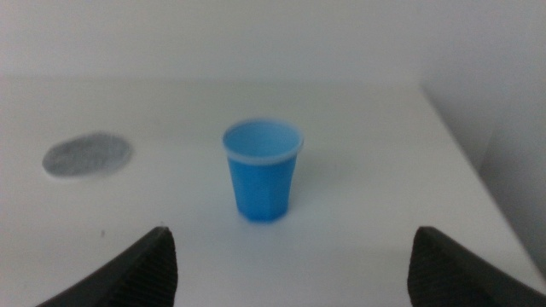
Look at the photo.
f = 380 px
From the fingertips, the distance to the cup located at <262, 141> comes to 23.6 cm.
